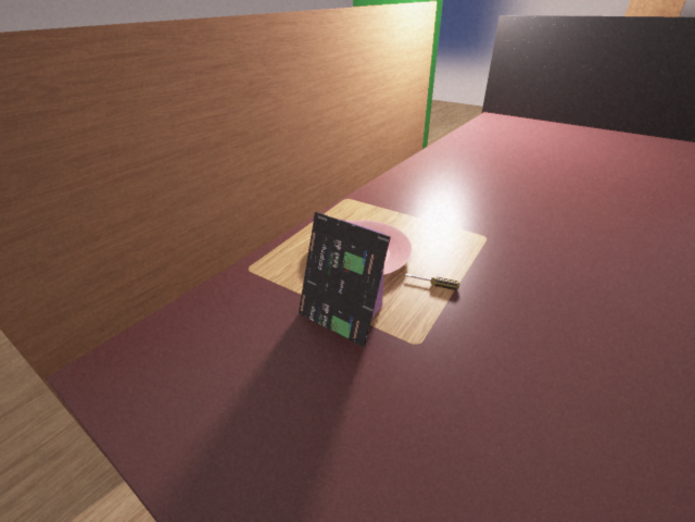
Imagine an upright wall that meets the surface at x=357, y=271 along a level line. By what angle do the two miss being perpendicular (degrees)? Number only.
69
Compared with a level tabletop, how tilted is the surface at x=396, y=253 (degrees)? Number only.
22
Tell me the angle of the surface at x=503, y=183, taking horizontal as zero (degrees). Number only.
0
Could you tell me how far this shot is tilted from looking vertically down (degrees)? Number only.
54
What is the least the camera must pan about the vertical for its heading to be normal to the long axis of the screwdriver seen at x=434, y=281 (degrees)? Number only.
21
